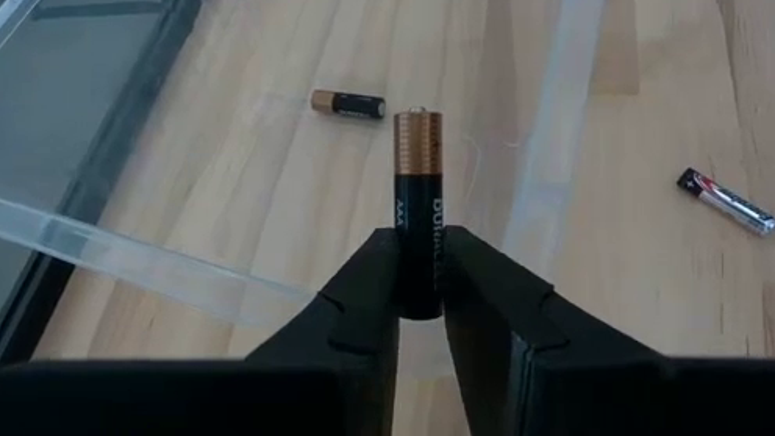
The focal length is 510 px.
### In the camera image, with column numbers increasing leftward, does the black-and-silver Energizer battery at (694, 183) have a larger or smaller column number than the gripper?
smaller

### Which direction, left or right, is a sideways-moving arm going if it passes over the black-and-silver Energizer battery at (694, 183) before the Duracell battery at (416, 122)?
left

